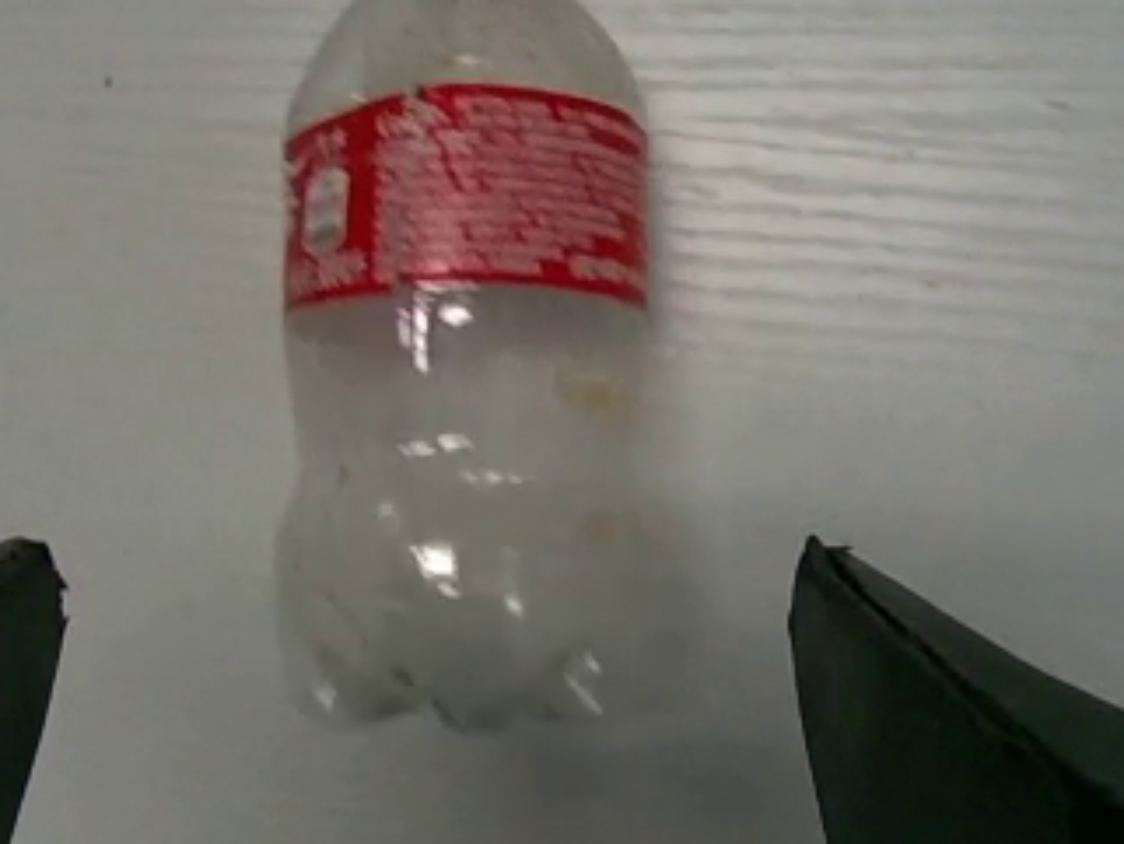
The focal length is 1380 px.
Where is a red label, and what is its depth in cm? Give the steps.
Location: (428, 187)
Opposite edges: (287, 196), (644, 193)
Apparent span = sqrt((644 - 287)^2 + (196 - 193)^2) = 357 px
Physical span: about 5.7 cm
Distance from the camera = focal length * physical span / apparent span = 1380 * 5.7 / 357 = 22.0 cm
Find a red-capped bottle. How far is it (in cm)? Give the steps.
Location: (467, 555)
Opposite edges: (285, 254), (646, 243)
Apparent span = sqrt((646 - 285)^2 + (254 - 243)^2) = 361 px
Physical span: about 5.7 cm
Distance from the camera = focal length * physical span / apparent span = 1380 * 5.7 / 361 = 21.8 cm
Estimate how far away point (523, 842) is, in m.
0.263
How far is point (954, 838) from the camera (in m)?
0.101
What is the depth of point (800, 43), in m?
0.248
